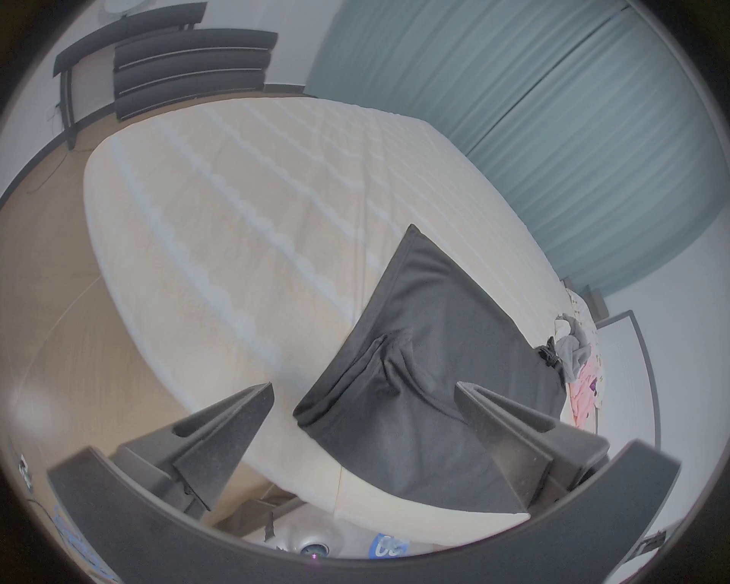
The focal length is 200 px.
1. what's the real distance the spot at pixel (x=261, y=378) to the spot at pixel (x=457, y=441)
0.211 metres.
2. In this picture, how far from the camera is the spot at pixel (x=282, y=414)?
0.125 metres.
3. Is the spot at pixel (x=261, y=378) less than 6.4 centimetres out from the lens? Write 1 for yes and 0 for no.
0
